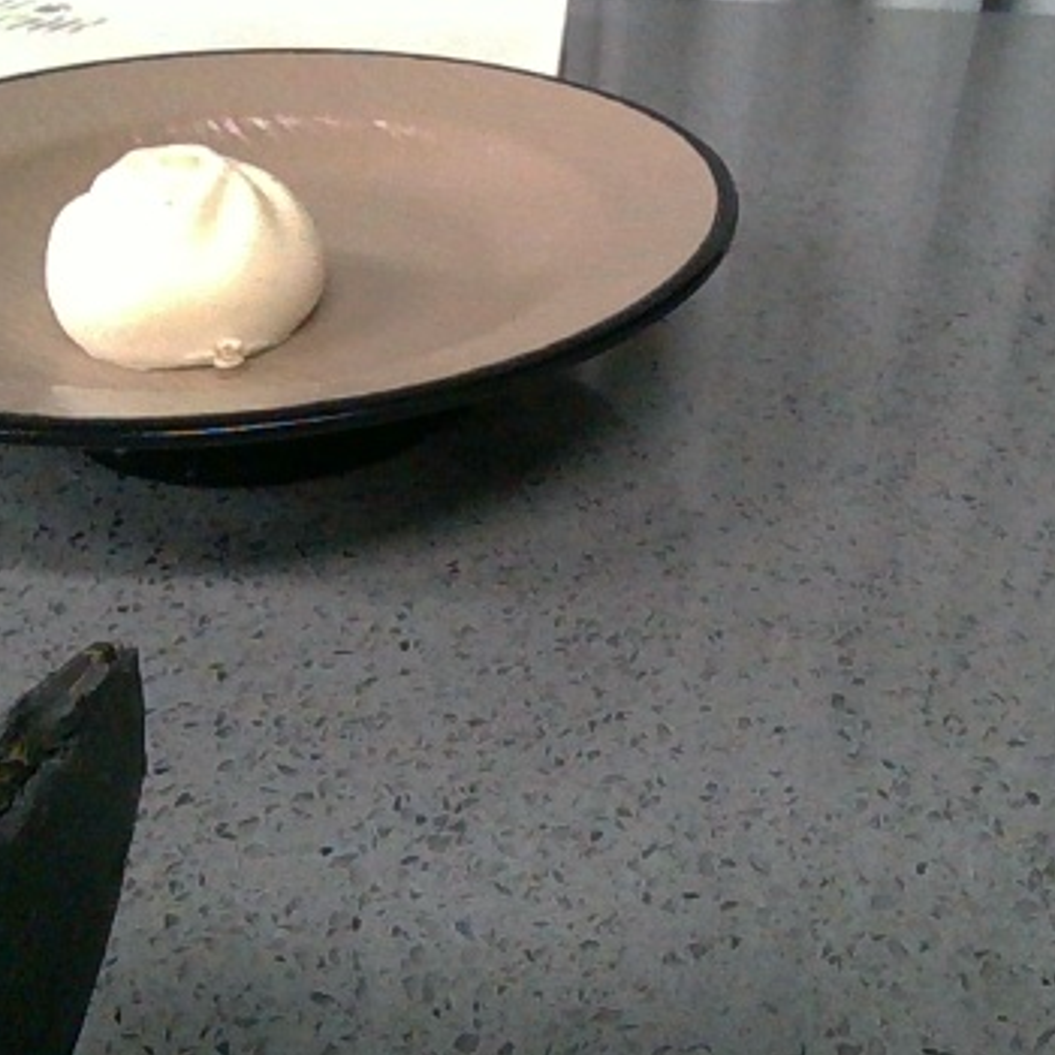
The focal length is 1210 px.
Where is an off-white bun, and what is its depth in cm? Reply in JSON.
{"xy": [182, 263], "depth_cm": 23.6}
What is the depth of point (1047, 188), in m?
0.426
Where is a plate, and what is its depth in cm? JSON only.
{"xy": [516, 218], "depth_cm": 31.0}
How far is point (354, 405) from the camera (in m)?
0.187
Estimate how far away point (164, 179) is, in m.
0.243
